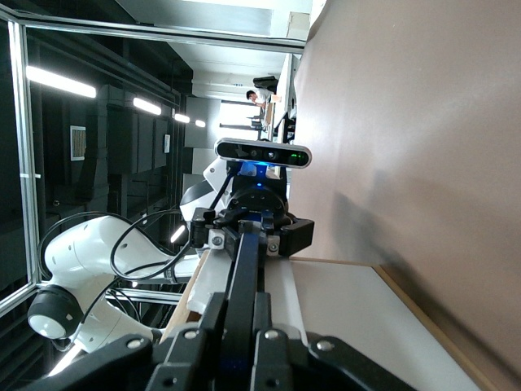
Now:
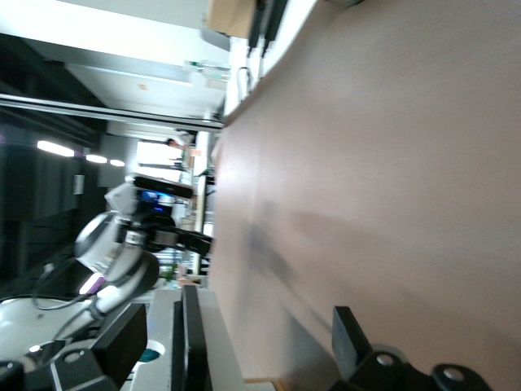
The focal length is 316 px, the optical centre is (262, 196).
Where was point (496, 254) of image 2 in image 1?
out of view
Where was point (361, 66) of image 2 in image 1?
out of view
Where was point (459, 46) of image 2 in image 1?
out of view
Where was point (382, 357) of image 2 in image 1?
on the gripper
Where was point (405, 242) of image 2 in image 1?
out of view
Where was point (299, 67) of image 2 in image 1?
out of view
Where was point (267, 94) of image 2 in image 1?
out of view
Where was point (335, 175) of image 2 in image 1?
out of view
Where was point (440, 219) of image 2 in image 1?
out of view
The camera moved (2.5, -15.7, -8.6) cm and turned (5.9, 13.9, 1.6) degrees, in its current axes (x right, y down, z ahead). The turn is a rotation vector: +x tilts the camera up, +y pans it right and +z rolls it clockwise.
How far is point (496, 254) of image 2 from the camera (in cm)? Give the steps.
Match in image 1: out of view, so can't triangulate
Depth by eye ≈ 16.6 cm
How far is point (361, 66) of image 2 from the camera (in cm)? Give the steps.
Match in image 1: out of view, so can't triangulate
Depth by eye ≈ 31.4 cm
